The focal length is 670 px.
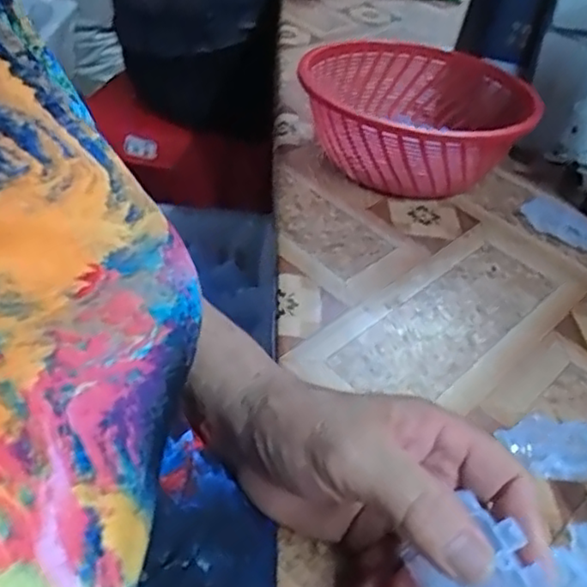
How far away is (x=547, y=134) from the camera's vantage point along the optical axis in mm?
677

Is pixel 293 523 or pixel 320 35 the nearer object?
pixel 293 523

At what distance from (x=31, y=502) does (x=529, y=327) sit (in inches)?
14.51

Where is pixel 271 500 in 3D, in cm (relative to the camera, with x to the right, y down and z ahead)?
(-1.0, 9.3, 29.9)

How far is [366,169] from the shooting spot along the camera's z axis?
55.8 centimetres

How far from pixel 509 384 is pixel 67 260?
30.9cm

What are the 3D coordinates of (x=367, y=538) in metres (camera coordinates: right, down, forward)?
(0.033, 0.110, 0.297)

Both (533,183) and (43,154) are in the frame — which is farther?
(533,183)

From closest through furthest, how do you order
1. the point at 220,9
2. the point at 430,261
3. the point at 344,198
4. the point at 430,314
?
the point at 430,314 → the point at 430,261 → the point at 344,198 → the point at 220,9

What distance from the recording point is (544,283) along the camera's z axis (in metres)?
0.503

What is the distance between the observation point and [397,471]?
0.248m

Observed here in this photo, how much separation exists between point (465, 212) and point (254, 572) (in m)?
0.386

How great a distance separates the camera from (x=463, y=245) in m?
0.530

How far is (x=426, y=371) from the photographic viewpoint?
0.410 metres

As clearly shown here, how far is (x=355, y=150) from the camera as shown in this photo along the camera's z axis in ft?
1.786

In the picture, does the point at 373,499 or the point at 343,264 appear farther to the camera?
the point at 343,264

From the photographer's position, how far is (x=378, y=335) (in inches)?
16.97

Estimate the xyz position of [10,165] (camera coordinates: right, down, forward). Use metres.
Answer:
(-0.081, -0.037, 0.193)

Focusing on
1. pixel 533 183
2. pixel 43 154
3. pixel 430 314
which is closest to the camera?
pixel 43 154

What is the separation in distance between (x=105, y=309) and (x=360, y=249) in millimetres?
330

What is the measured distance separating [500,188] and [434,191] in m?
0.090

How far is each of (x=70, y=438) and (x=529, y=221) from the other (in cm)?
49.1

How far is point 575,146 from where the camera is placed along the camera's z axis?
0.640 m
